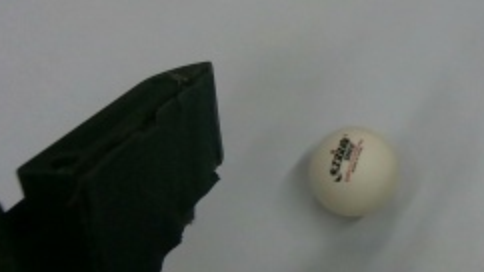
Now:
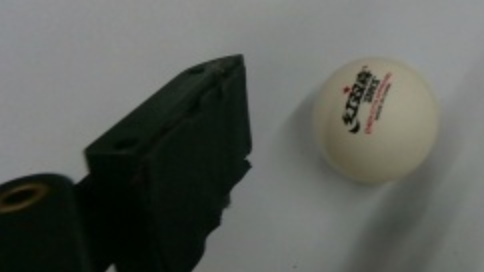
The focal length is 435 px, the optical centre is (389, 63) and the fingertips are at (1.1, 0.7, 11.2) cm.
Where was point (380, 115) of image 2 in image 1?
[355, 169]
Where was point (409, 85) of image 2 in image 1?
[375, 146]
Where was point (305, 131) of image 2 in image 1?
[303, 178]
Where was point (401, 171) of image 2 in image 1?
[370, 208]
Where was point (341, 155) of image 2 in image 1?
[329, 196]
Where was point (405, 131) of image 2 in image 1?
[372, 179]
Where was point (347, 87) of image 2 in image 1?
[333, 149]
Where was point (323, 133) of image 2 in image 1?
[316, 181]
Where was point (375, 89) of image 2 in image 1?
[351, 151]
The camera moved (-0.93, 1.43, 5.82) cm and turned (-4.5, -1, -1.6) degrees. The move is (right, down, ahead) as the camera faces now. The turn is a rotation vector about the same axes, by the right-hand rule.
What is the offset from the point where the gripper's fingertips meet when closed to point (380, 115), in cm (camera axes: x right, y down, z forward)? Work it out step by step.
In image 1: (355, 169)
Lens distortion: small
Without the rotation = (355, 169) rotated by (4.5, 1, 1.6) degrees = (361, 132)
Shift in x = 361 - 380 = -19 px
Pixels from centre = 361 - 389 = -28 px
Depth = (focal length * move right - pixels from centre * move ahead) / shift = (435 * (-0.93) - (-28) * 5.82) / (-19) = (-404.55 - (-162.96)) / (-19) = -241.59 / (-19) = 12.7 cm
Right of the camera = (x - centre x) * depth / focal length = (380 - 389) * 12.7 / 435 = -0.3 cm
Down from the camera = (y - centre y) * depth / focal length = (115 - 63) * 12.7 / 435 = 1.5 cm
From the fingertips = (right, down, depth) - fingertips = (-0.3, 1.5, 12.7) - (1.1, 0.7, 11.2) = (-1.4, 0.8, 1.5) cm
Is that point where the fingertips would close? maybe
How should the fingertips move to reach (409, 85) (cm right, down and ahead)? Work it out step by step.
In image 1: (375, 146)
Lens distortion: small
Without the rotation = (375, 146) rotated by (4.5, 1, 1.6) degrees = (381, 111)
Shift in x = 381 - 409 = -28 px
Pixels from centre = 381 - 389 = -8 px
Depth = (focal length * move right - pixels from centre * move ahead) / shift = (435 * (-0.93) - (-8) * 5.82) / (-28) = (-404.55 - (-46.56)) / (-28) = -357.99 / (-28) = 12.8 cm
Right of the camera = (x - centre x) * depth / focal length = (409 - 389) * 12.8 / 435 = 0.6 cm
Down from the camera = (y - centre y) * depth / focal length = (85 - 63) * 12.8 / 435 = 0.6 cm
From the fingertips = (right, down, depth) - fingertips = (0.6, 0.6, 12.8) - (1.1, 0.7, 11.2) = (-0.5, -0.1, 1.6) cm
Is that point where the fingertips would close? maybe
